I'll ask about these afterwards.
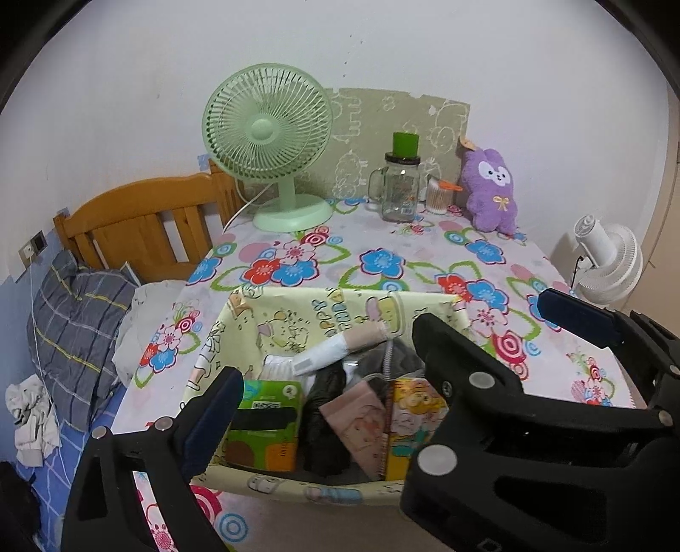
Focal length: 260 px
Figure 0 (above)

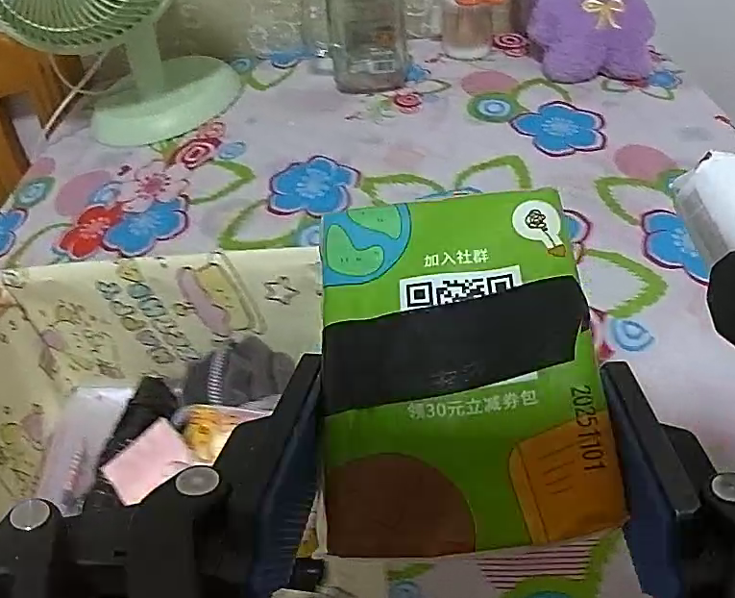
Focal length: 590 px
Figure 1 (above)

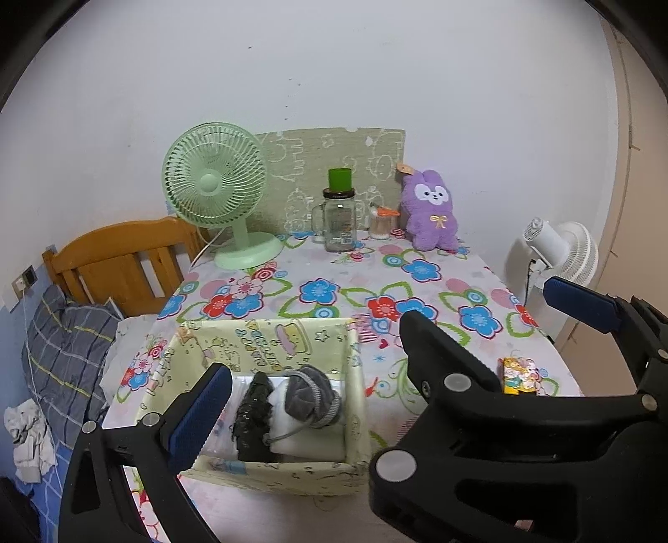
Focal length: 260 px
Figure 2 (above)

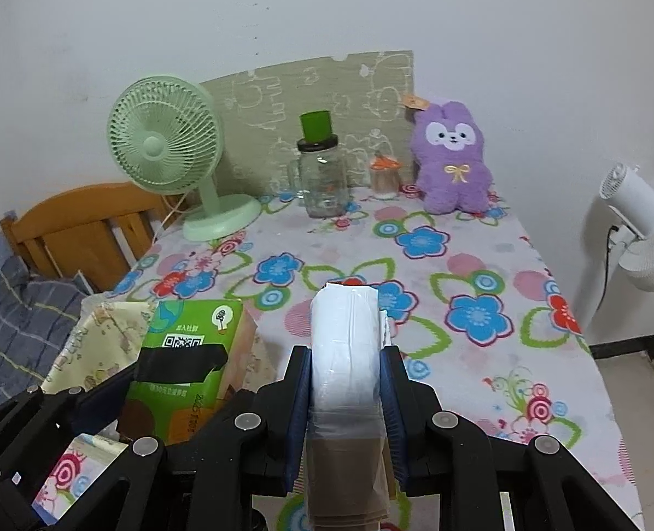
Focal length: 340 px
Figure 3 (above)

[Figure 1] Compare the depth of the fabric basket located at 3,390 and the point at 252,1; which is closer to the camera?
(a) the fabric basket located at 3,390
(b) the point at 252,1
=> a
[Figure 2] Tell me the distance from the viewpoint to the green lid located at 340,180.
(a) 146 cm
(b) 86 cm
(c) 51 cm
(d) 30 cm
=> c
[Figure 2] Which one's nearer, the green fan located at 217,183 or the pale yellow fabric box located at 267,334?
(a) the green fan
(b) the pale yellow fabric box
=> b
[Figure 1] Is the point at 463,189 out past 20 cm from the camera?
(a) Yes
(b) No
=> a
